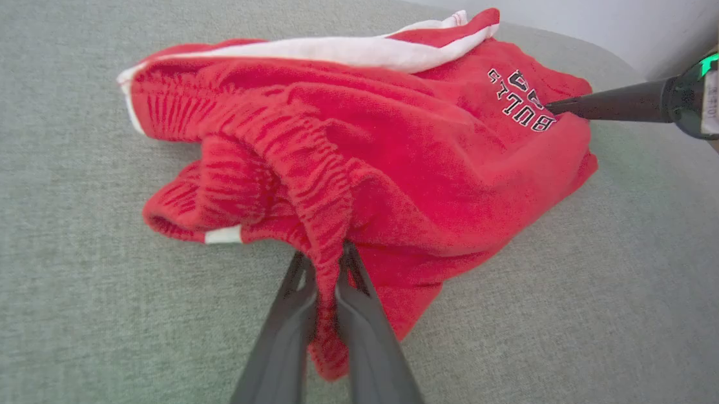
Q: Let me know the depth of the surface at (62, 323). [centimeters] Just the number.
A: 9.1
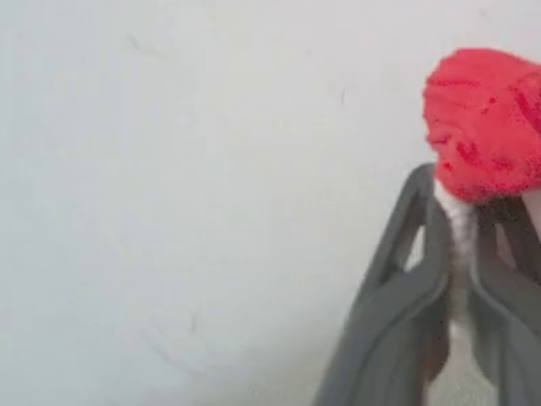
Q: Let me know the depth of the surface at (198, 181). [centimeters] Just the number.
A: 58.9
